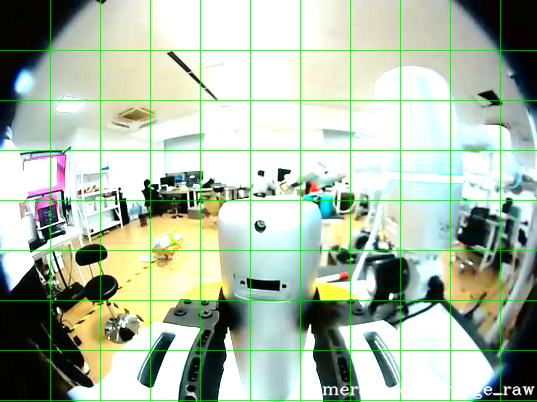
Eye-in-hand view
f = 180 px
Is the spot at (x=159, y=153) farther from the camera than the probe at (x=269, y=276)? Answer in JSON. {"estimate": true}
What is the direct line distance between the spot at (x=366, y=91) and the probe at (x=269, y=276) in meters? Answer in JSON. {"estimate_m": 3.49}
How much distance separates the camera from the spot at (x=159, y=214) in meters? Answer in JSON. {"estimate_m": 4.57}
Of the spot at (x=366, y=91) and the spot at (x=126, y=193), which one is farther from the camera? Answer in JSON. {"estimate": "spot at (x=126, y=193)"}
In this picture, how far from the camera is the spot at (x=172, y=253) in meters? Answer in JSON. {"estimate_m": 2.09}
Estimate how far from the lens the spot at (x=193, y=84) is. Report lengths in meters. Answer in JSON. {"estimate_m": 2.12}
